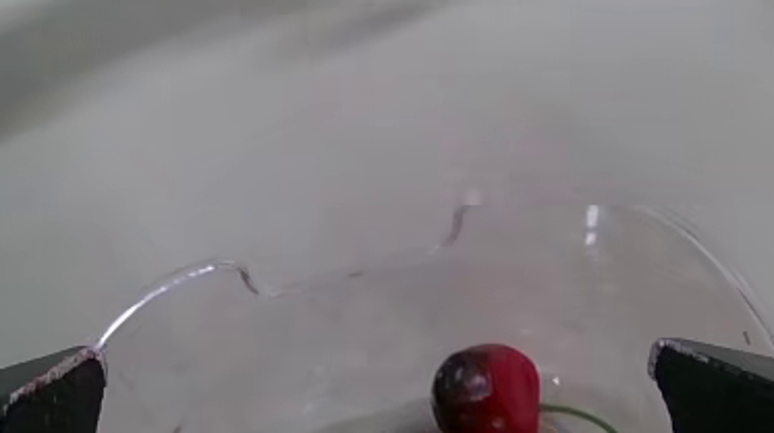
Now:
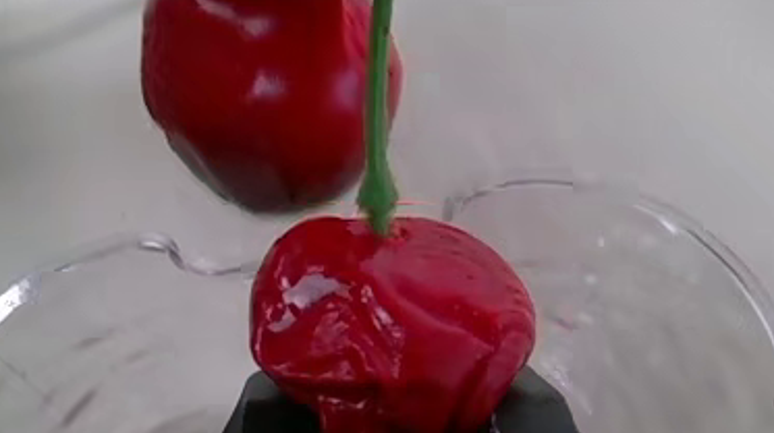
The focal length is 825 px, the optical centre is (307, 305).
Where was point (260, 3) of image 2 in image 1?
moved
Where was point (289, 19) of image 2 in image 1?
moved
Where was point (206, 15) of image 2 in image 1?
moved
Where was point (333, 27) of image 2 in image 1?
moved
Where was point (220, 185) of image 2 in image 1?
moved
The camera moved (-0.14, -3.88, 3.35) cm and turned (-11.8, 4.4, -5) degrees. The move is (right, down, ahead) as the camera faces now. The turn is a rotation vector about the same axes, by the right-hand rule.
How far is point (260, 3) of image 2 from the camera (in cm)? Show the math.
In image 1: it moved, so can't triangulate
Estimated depth ≈ 8.7 cm
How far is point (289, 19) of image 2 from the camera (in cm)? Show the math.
In image 1: it moved, so can't triangulate
Estimated depth ≈ 8.7 cm
